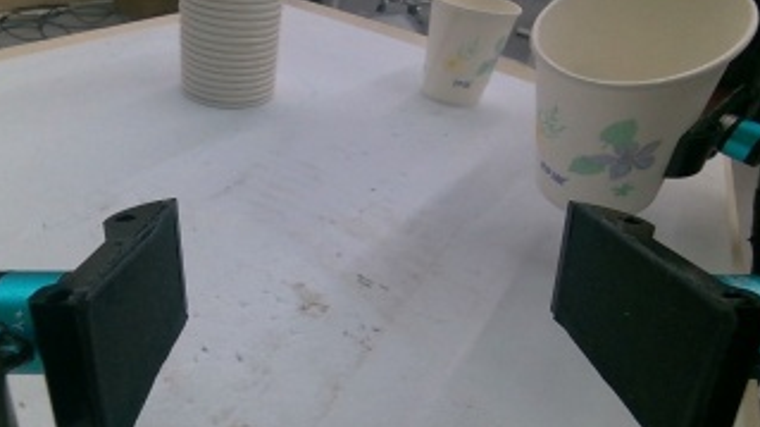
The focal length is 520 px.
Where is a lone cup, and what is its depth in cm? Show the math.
Location: (465, 41)
Endpoints: (426, 42), (502, 54)
Apparent size = sqrt((502 - 426)^2 + (54 - 42)^2) = 77 px
Physical size ≈ 6.1 cm
Distance from the camera = focal length * physical size / apparent size = 520 * 6.1 / 77 = 41.2 cm
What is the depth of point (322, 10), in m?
0.644
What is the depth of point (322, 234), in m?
0.273
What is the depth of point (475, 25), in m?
0.396
